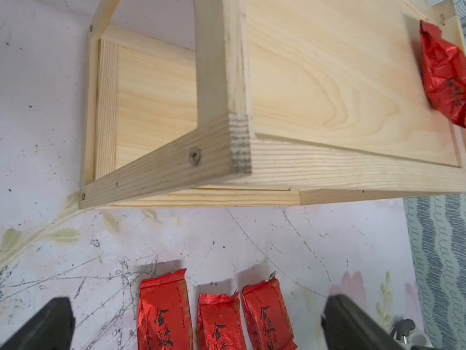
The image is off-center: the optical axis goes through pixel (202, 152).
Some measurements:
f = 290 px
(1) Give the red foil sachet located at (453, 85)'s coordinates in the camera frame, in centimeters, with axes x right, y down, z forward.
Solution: (20.9, -4.9, 23.5)
